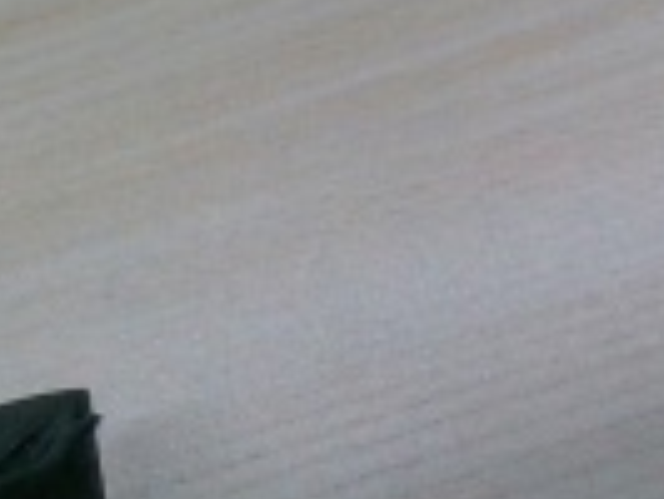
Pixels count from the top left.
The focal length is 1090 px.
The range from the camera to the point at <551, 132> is 12.4 cm.
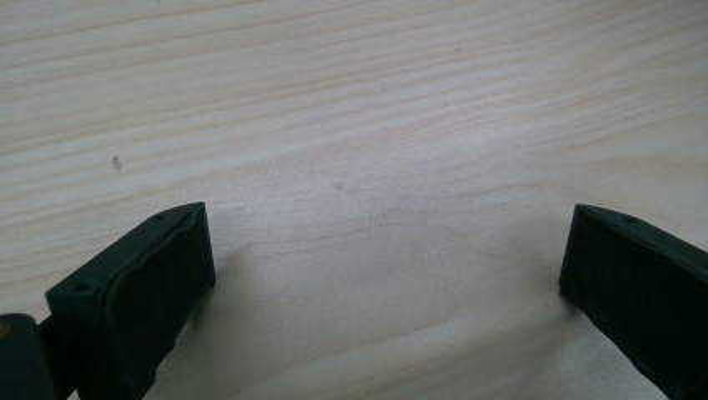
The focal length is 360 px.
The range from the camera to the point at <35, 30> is 14.3 cm.
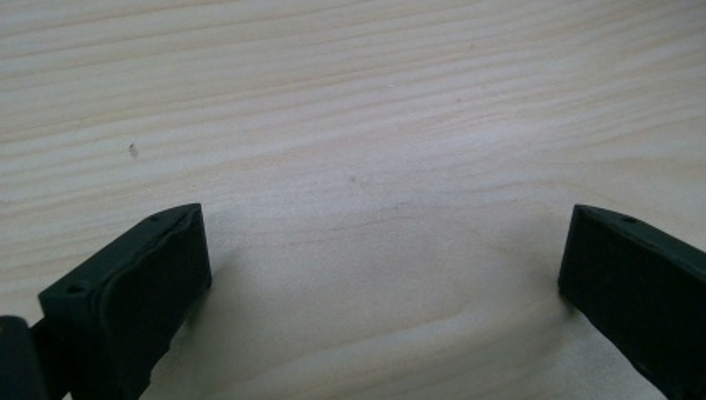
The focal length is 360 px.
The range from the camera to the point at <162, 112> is 12.3 cm.
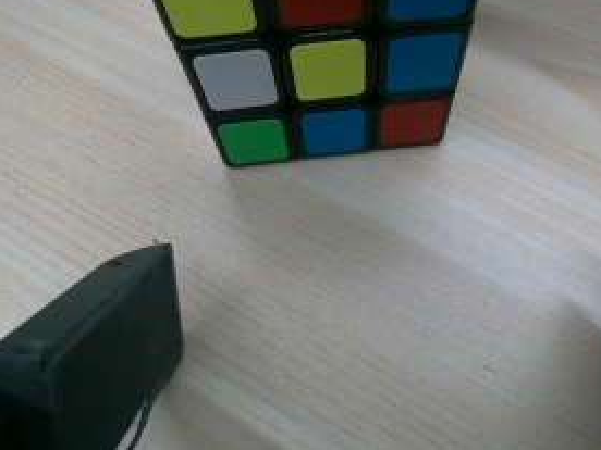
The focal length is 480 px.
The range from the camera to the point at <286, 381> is 9.5 cm.
